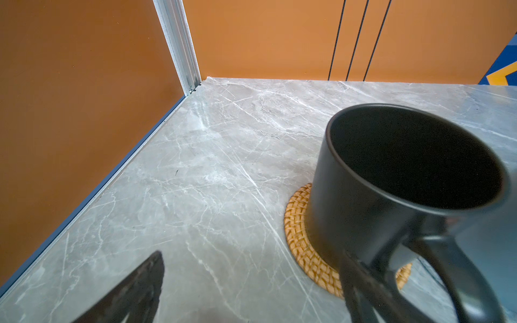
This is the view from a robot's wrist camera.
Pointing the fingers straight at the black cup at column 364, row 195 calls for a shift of 5.4 centimeters right and 3.4 centimeters up.
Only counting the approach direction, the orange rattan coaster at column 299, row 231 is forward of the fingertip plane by 6.0 centimeters.
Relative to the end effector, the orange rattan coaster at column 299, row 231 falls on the right.
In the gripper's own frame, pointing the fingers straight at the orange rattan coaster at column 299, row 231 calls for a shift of 4.6 centimeters right and 4.5 centimeters down.
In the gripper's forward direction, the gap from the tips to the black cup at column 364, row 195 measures 0.7 centimeters.
